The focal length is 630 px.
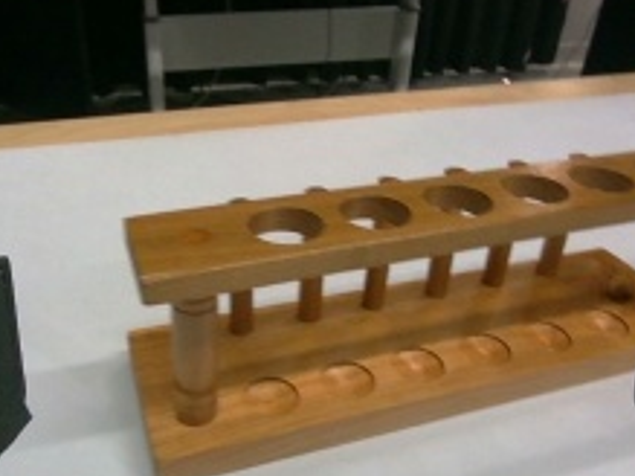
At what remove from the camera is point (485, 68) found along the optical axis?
262.2cm

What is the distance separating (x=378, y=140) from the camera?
466mm

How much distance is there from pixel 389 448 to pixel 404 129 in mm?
309

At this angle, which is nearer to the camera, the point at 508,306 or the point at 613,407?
the point at 613,407

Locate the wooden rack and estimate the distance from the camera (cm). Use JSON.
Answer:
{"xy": [439, 303], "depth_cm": 28.1}

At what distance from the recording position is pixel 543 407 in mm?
253

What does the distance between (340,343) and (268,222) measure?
0.075 m

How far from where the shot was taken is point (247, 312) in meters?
0.249

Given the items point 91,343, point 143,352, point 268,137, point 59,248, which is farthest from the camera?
point 268,137

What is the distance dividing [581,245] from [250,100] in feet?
6.406

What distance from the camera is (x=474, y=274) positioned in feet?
0.992

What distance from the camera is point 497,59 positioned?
2.622 meters

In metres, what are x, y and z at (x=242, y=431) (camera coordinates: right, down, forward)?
(-0.026, 0.066, 0.212)

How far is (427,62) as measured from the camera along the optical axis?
2.531 m

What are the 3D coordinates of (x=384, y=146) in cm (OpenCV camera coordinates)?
(4.7, -6.5, 46.0)

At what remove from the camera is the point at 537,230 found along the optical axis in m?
0.208

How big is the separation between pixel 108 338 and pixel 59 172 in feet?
0.552

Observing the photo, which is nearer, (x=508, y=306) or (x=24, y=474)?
(x=24, y=474)
